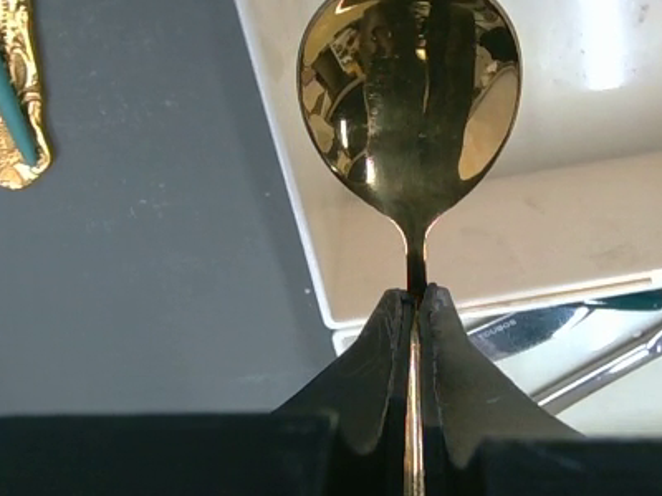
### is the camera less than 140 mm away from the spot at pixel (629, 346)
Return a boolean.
False

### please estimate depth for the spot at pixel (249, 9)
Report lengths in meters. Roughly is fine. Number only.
0.14

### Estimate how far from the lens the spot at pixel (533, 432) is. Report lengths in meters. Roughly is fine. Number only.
0.03

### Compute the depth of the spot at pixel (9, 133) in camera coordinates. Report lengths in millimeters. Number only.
230

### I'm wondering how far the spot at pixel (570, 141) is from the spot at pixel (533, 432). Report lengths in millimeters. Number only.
204

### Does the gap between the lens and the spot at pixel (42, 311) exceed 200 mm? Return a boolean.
True

